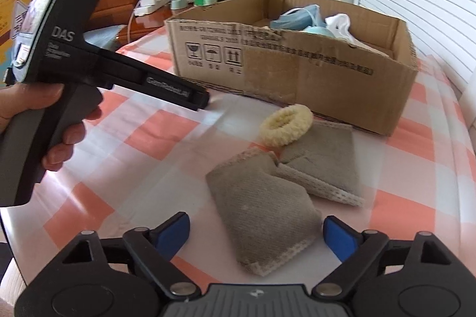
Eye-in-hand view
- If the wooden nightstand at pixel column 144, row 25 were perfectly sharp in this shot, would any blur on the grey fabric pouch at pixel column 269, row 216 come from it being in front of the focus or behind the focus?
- in front of the focus
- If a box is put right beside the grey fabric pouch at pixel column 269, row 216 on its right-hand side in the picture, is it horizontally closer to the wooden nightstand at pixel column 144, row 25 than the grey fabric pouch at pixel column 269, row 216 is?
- no
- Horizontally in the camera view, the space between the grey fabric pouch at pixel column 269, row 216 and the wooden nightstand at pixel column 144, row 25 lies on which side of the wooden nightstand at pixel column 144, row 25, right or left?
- right
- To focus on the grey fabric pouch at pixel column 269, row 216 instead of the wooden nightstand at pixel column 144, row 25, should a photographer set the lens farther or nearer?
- nearer
